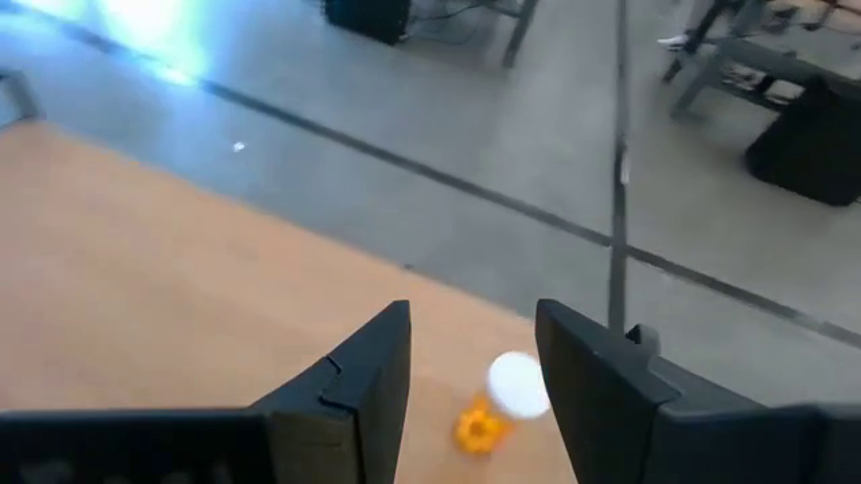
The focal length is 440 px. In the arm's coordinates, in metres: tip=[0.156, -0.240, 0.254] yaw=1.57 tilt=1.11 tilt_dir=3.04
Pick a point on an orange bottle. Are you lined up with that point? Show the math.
Orange bottle: at (493, 404)
Where the gripper would land if lowered straight down: (403, 464)
Error right in the image ~ 0.025 m
Error up in the image ~ 0.008 m
Image right, in the arm's axes = (cos(yaw), sin(yaw)) = (cos(1.57), sin(1.57)) = (0.001, 1.000)
Image up, in the arm's axes = (-sin(yaw), cos(yaw)) = (-1.000, 0.001)
Move = error right * image right + error up * image up = 0.025 * (0.001, 1.000) + 0.008 * (-1.000, 0.001) = (-0.008, 0.025) m
Target = tip + move = (0.156, -0.240) + (-0.008, 0.025) = (0.148, -0.215) m
Length of the move = sqrt((-0.008)**2 + 0.025**2) = 0.026 m
Lined up (within 0.02 m)? 0.026 >= 0.02, so no
